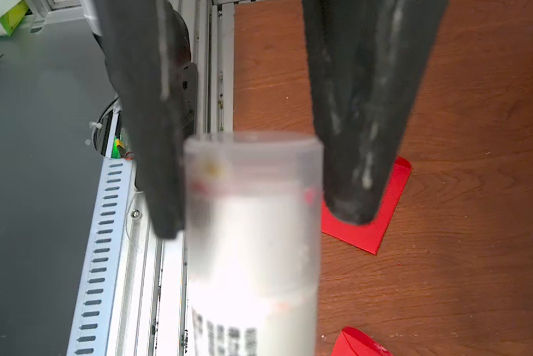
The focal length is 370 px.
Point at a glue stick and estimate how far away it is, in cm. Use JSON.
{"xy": [258, 278], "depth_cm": 5.9}
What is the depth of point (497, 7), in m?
0.51
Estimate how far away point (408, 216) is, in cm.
37.8
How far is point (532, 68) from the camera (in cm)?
45.0
